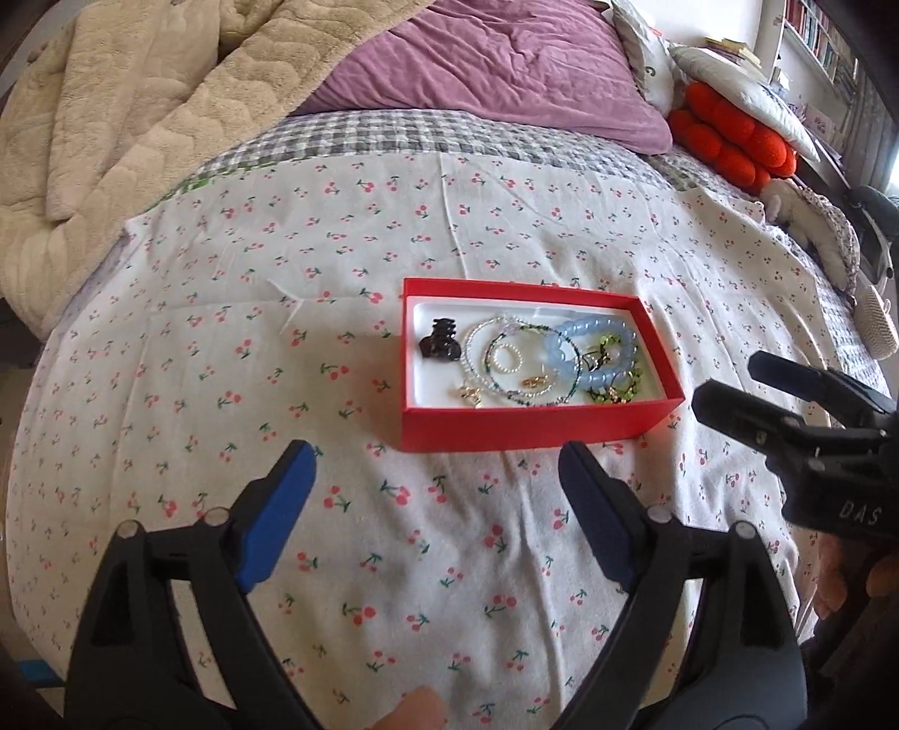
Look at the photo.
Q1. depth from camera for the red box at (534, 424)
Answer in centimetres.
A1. It's roughly 18.1 centimetres from the lens.

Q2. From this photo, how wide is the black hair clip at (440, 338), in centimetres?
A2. It measures about 2.2 centimetres.

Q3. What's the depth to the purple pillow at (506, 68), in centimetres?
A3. About 45.7 centimetres.

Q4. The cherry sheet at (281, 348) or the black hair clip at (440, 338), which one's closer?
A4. The black hair clip.

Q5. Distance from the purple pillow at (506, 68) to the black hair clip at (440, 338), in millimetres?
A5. It comes to 587 millimetres.

